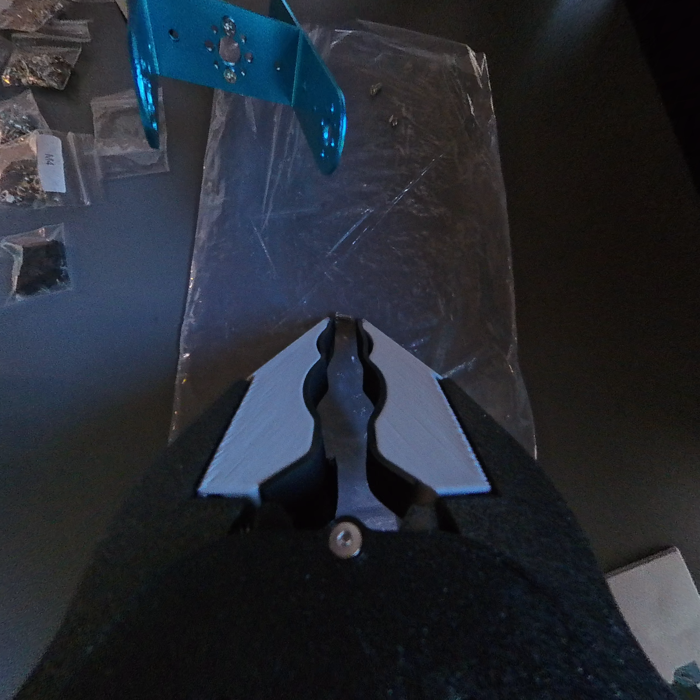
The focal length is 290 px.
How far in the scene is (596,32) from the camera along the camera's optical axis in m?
0.202

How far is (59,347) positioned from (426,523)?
188 millimetres

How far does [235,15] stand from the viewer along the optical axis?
0.107m

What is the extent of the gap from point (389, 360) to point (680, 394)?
0.169 m

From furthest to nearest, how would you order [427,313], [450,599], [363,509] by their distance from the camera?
1. [427,313]
2. [363,509]
3. [450,599]

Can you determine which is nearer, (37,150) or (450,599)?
(450,599)

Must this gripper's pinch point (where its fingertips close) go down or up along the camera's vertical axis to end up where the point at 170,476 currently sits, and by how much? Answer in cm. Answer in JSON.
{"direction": "down", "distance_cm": 4.3}

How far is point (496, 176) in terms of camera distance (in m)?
0.177

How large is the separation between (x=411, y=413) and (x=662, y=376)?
16.7 centimetres

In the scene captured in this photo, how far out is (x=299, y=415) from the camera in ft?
0.267

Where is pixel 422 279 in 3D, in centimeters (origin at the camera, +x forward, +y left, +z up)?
(16.2, -4.0, 3.9)

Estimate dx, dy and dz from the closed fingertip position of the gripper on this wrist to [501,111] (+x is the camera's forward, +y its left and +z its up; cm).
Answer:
(3.4, -9.6, 13.7)

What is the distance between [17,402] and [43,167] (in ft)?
0.408

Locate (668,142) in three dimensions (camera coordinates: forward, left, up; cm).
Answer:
(18.6, -20.2, 13.2)

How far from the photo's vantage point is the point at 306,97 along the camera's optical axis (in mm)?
119

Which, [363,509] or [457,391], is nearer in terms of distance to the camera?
[457,391]

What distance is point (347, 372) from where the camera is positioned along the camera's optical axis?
0.151 m

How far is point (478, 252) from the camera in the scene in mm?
167

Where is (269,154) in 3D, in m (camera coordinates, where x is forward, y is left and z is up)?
(0.174, 0.047, 0.116)

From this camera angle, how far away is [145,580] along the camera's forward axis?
0.162 ft

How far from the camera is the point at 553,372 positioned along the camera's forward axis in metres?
0.155

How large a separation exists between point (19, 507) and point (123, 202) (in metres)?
0.159

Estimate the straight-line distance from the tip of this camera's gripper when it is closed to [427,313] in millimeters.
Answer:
42

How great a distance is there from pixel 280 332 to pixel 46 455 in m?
0.122

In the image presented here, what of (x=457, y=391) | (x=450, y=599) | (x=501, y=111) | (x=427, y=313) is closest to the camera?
(x=450, y=599)

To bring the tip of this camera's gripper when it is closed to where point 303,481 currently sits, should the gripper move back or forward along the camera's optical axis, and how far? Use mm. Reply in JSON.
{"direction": "back", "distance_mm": 83}

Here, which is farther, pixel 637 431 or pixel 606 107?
pixel 606 107
